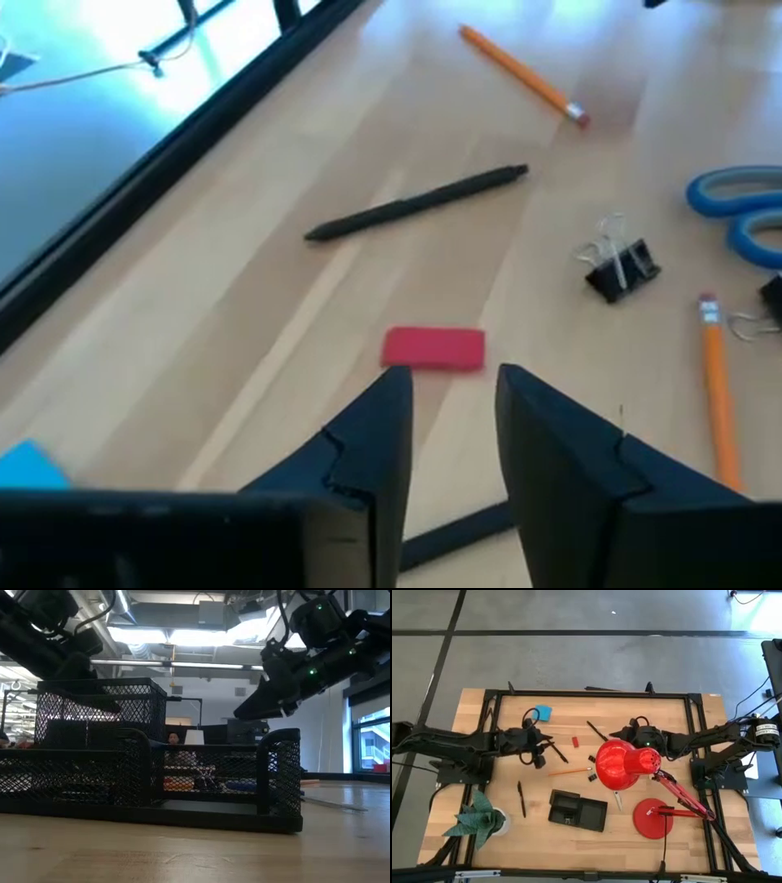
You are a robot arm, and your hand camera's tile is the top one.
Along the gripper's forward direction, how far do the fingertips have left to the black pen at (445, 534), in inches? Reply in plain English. Roughly 2.3 inches.
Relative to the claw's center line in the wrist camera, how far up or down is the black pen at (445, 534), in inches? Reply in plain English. Nudge it 3.7 inches down.
